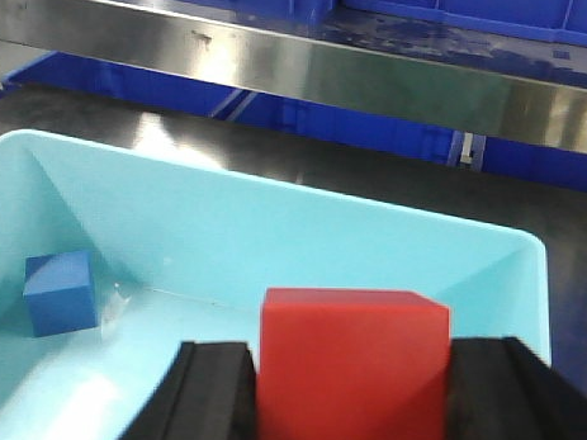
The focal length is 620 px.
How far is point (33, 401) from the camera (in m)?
0.341
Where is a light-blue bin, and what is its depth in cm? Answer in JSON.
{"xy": [536, 260], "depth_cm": 32.7}
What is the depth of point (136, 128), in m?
0.599
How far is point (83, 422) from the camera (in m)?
0.334
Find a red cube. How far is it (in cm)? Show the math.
Pixel: (353, 386)
Endpoints: (256, 394), (445, 394)
Size in the image = 445 - 256 = 189 px
True size ~ 3.2 cm
Distance = focal length * true size / size in the image = 620 * 3.2 / 189 = 10.5 cm
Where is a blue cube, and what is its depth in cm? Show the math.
Pixel: (58, 291)
Endpoints: (54, 254), (65, 332)
Size in the image = sqrt((65 - 54)**2 + (332 - 254)**2) = 79 px
True size ~ 4.7 cm
Distance = focal length * true size / size in the image = 620 * 4.7 / 79 = 36.9 cm
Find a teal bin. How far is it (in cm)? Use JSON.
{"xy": [297, 239], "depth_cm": 37.3}
